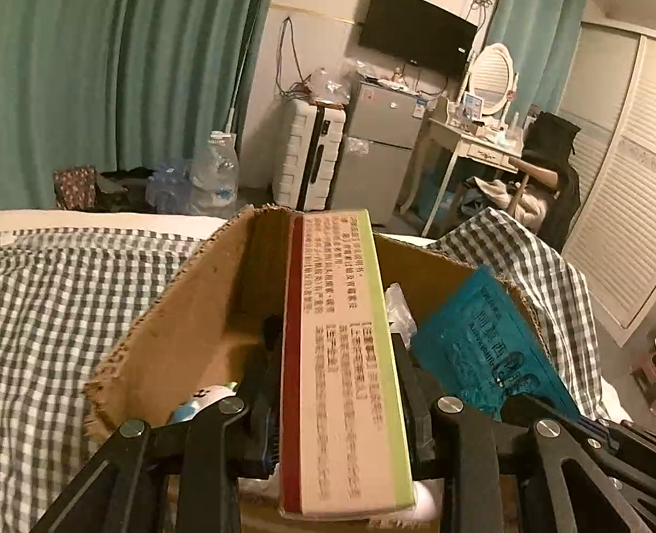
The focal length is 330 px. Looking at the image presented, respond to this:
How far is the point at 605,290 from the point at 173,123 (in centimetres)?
298.7

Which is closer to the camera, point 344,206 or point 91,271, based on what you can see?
point 91,271

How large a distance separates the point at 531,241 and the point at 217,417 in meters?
0.454

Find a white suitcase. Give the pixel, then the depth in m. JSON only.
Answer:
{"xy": [306, 153], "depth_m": 1.615}

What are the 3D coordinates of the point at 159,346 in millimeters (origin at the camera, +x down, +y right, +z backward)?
(50, -105, -186)

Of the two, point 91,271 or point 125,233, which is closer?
point 91,271

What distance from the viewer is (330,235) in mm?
121

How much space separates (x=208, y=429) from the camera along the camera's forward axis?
0.233 ft

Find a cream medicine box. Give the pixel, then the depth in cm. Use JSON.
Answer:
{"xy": [346, 374], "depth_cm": 8.3}

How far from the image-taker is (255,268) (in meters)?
0.324

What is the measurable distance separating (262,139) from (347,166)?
1.971 feet

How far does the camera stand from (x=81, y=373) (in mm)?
258

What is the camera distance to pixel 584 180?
1.826 meters

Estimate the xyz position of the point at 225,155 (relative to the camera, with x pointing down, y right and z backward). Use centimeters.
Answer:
(-51.8, -48.4, -145.9)

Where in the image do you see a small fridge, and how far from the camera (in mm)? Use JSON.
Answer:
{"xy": [379, 141], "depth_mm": 1676}

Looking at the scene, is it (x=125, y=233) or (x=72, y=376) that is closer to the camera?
(x=72, y=376)

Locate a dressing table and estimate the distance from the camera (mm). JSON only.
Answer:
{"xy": [482, 141], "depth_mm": 1684}

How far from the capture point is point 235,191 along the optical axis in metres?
1.604

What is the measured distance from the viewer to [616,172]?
155.6cm

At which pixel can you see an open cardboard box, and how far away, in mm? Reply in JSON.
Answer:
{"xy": [200, 310], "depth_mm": 247}

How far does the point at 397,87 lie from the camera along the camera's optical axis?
1548mm

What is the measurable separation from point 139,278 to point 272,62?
175.5cm
